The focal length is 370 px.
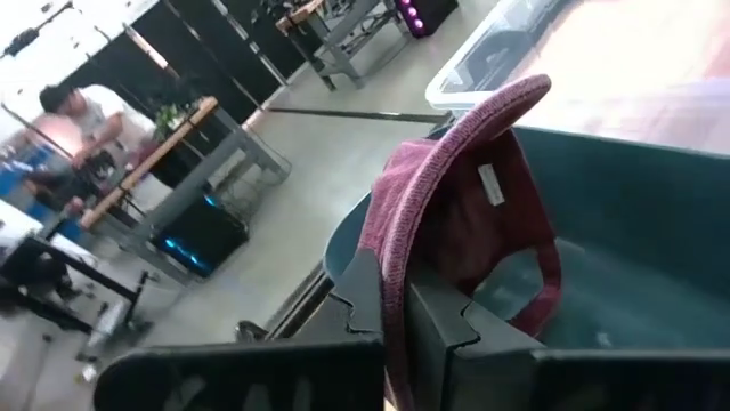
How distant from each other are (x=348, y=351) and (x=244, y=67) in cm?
507.1

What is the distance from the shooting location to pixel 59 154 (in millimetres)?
3032

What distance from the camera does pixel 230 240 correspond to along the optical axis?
292.9 cm

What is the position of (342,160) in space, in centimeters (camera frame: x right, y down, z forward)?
(-19.3, -37.5, 288.3)

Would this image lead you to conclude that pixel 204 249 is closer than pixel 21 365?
Yes

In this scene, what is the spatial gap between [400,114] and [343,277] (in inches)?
109.17

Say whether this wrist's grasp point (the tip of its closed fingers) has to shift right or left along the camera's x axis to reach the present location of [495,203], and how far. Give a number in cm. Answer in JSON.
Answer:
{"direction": "right", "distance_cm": 3.8}

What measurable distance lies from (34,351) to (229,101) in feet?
11.036

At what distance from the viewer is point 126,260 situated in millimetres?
3746

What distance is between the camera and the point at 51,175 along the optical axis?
3057mm

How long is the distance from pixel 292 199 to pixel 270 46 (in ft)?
8.534

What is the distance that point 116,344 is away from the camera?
3.033 meters

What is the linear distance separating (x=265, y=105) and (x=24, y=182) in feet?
8.461

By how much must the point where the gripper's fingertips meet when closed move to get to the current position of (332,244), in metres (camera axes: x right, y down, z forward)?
(-0.042, 0.014, 0.225)

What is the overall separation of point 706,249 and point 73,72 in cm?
453.1

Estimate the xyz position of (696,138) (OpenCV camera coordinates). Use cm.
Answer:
(29.6, -6.3, 32.9)

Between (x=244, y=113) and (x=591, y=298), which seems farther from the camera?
(x=244, y=113)

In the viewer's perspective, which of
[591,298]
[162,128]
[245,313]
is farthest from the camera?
[162,128]

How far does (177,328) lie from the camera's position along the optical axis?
2.713m

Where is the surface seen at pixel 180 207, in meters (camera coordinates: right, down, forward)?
(-1.433, -0.011, 2.824)

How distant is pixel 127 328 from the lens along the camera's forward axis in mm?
3073

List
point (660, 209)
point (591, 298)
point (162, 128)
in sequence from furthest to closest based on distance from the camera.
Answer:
point (162, 128) → point (591, 298) → point (660, 209)

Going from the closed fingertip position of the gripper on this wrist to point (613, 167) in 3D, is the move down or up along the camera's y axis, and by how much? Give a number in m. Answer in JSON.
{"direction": "up", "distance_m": 0.049}

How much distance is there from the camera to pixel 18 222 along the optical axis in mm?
2927

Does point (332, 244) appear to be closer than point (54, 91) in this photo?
Yes

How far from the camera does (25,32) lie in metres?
3.132

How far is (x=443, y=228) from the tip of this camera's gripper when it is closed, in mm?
30
